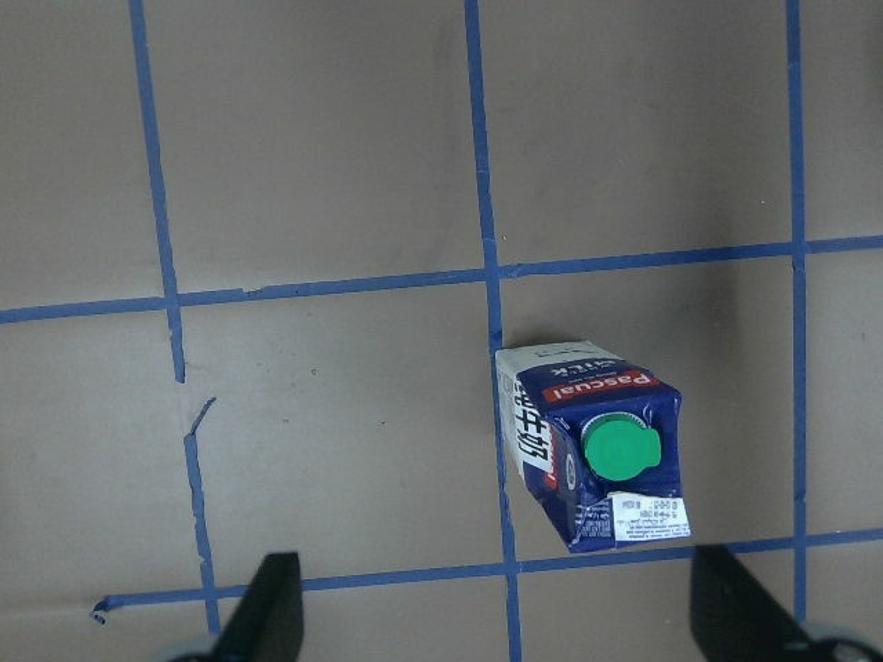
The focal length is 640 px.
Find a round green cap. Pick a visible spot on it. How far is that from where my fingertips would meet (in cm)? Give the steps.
Where the fingertips would meet: pixel (492, 566), depth: about 16.0 cm
Round green cap: pixel (621, 447), depth: about 30.8 cm
Forward = object depth - fingertip depth = 30.8 - 16.0 = 14.8 cm
Right of the fingertips: about 7.2 cm
Down from the fingertips: about -0.2 cm
Total distance = sqrt(forward^2 + right^2 + down^2) = sqrt(14.8^2 + 7.2^2 + (-0.2)^2) = 16.5 cm
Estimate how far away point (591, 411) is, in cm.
31.5
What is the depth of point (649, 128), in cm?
48.2
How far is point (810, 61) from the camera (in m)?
0.477
